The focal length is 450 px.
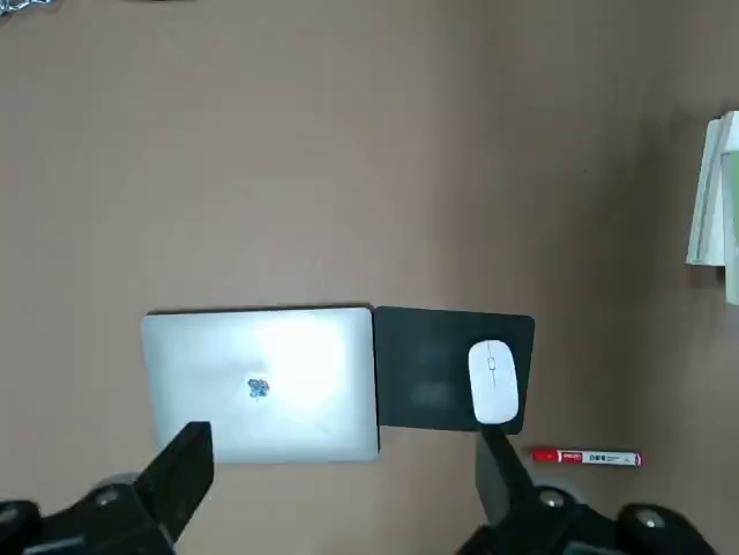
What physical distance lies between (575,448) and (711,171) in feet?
1.261

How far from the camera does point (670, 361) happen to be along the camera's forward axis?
57.9 cm

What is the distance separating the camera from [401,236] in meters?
0.568

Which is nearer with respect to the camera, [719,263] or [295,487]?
[719,263]

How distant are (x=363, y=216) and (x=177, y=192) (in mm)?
240

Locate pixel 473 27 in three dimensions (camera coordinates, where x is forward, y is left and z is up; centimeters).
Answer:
(52.7, -12.1, 30.4)

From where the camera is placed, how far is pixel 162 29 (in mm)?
541

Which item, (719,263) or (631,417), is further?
(631,417)

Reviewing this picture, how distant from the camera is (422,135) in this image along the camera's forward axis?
54.9 centimetres

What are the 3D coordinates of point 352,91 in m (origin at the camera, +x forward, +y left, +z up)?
(0.544, 0.023, 0.234)

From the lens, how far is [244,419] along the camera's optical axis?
0.602 m

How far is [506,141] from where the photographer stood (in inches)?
21.49

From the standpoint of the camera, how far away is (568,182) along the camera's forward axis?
0.550 metres

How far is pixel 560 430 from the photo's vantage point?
59.9 centimetres

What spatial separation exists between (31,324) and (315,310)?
39.3 cm

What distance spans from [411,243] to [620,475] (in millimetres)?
427

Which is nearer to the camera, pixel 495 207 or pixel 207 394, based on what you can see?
pixel 495 207

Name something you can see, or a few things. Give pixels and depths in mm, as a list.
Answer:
- laptop (262, 386): 593 mm
- rounded white mouse (493, 382): 565 mm
